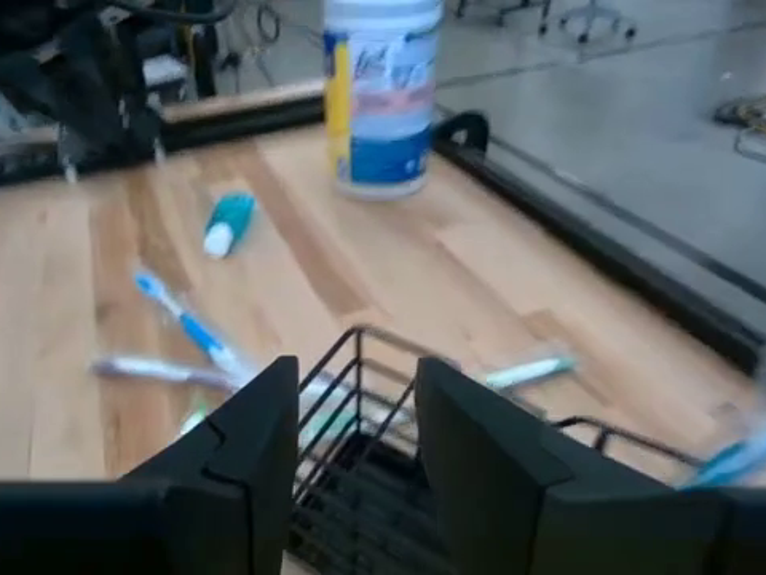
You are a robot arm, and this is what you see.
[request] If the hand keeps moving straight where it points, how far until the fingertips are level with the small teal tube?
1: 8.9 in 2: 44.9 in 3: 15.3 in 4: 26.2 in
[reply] 3
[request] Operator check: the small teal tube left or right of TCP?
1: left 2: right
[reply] 1
